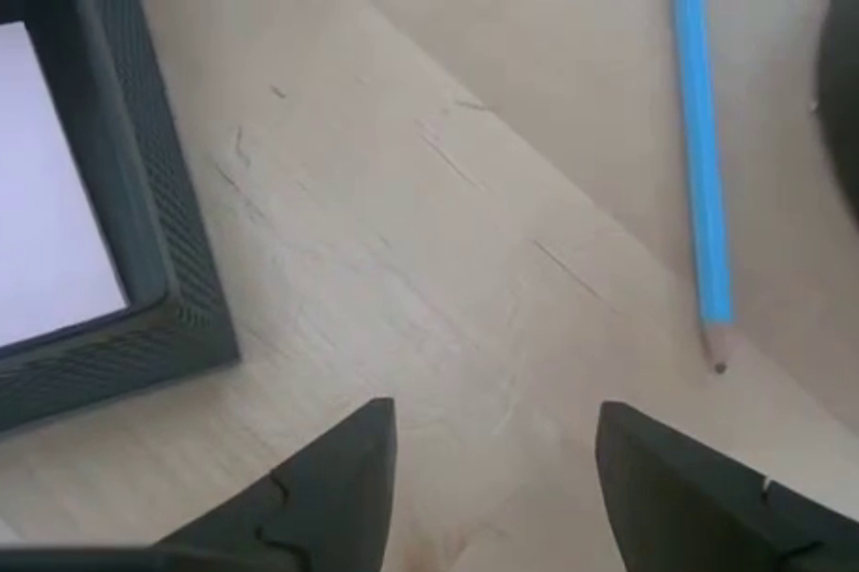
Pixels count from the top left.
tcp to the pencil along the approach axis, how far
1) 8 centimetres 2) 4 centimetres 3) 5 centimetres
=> 3) 5 centimetres
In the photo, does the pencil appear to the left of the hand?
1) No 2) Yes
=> 1) No
